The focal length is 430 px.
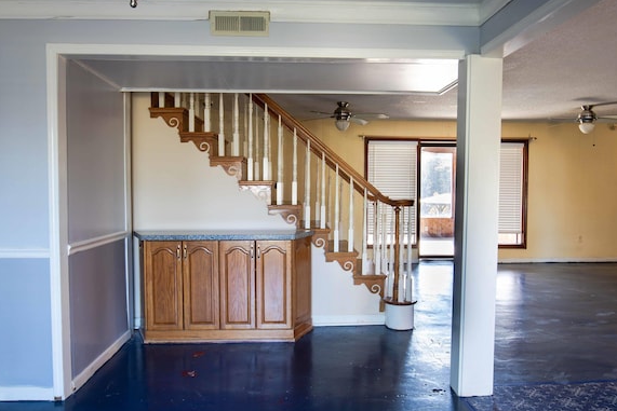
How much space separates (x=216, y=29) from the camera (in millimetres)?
2716

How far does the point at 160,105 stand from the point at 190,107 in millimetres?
293

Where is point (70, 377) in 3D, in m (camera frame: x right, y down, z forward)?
(-1.57, 1.13, 2.92)

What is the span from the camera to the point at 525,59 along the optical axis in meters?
3.51

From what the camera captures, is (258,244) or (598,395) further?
(258,244)

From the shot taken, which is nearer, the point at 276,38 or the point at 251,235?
the point at 276,38

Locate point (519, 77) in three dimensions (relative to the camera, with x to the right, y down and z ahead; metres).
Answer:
(2.03, -1.24, 4.12)

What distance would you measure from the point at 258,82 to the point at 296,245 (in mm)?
1460

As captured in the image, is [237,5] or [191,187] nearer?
[237,5]

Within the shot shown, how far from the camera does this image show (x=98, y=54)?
9.06ft

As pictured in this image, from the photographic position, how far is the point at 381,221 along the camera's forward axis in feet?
14.4

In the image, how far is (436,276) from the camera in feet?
22.2

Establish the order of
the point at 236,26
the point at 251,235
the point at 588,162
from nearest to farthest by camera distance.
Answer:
the point at 236,26, the point at 251,235, the point at 588,162

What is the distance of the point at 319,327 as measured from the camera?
435 centimetres

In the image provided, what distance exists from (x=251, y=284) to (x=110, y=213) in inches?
52.0

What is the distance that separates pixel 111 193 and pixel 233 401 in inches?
78.5

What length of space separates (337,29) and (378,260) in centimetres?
239

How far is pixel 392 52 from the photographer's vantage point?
2761 mm

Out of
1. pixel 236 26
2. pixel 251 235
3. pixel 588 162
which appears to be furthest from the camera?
pixel 588 162

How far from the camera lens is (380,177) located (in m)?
7.78

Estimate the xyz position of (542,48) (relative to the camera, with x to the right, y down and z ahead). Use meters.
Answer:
(1.76, -1.18, 3.20)

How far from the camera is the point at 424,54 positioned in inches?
109

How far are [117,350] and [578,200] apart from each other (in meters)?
8.07
